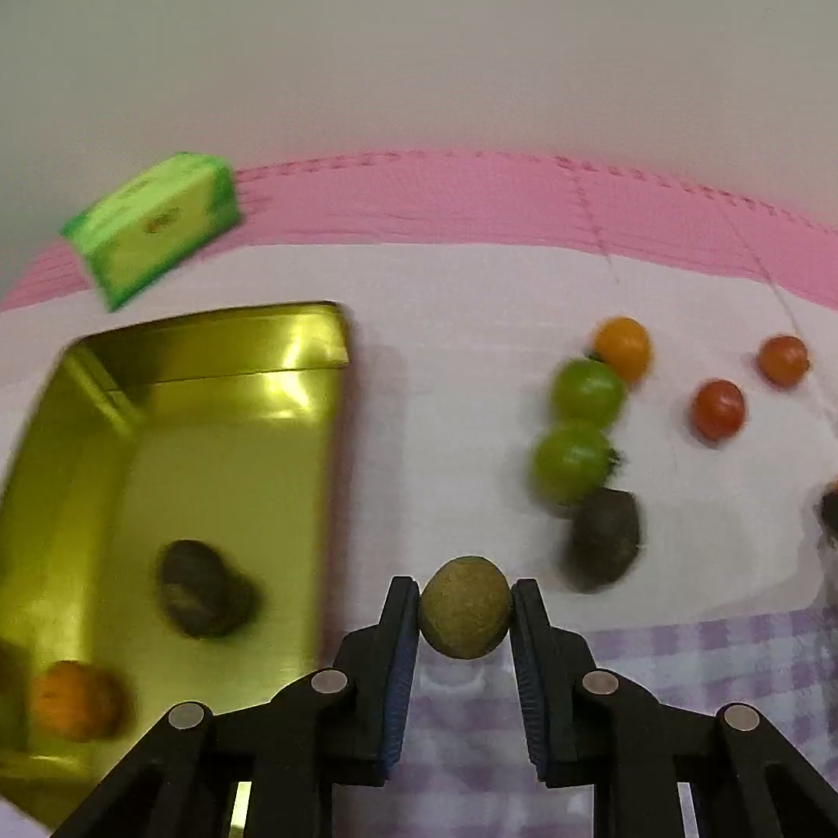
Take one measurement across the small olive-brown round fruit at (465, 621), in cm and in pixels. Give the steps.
Physical size ≈ 2.7 cm
Opposite edges: (465, 556), (465, 660)
Size in pixels = 660 - 556 = 104 px
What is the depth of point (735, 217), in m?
0.341
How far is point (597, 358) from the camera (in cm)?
21.8
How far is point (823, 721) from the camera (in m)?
0.150
